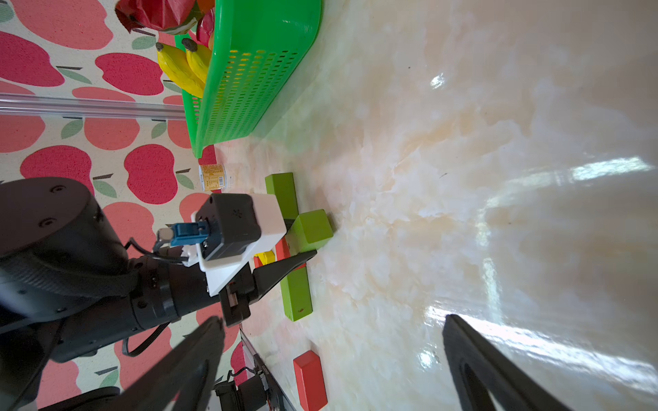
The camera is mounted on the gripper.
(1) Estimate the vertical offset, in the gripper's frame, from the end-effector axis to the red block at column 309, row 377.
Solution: 24.6 cm down
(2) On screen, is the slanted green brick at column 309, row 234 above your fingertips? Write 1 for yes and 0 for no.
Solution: 1
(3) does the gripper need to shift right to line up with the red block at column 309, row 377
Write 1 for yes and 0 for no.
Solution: 0
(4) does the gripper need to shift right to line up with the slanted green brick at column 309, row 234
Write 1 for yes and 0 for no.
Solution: 0
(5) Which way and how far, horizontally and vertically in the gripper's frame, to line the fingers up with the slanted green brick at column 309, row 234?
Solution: 2.2 cm to the left, 4.0 cm down
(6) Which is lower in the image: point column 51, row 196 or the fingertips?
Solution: the fingertips
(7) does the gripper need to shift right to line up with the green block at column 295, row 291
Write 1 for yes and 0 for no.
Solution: 0
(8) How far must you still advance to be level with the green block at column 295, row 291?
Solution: around 15.7 cm
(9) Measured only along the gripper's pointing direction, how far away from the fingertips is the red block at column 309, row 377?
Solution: around 11.1 cm
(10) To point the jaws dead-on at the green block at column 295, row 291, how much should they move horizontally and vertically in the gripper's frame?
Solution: 4.7 cm to the left, 15.0 cm down
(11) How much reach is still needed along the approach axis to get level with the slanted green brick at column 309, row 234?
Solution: around 12.2 cm
